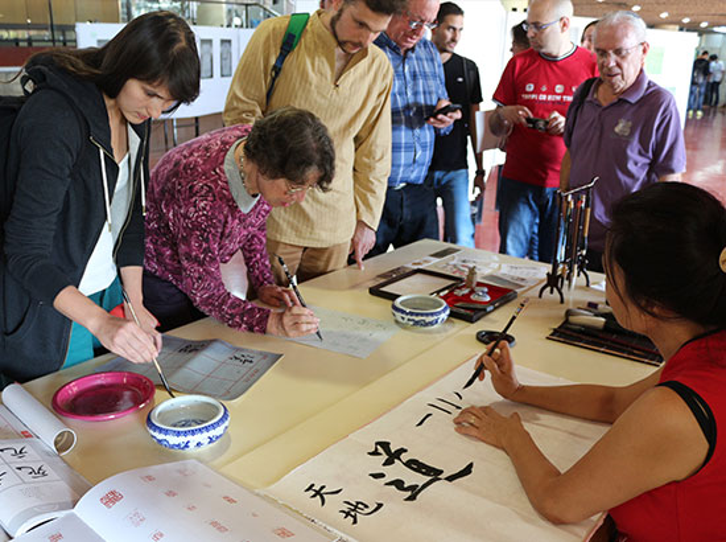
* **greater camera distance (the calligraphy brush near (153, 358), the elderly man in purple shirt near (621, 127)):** elderly man in purple shirt
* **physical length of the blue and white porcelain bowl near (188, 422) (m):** 0.15
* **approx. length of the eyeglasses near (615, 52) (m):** 0.13
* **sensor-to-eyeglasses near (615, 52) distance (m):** 2.90
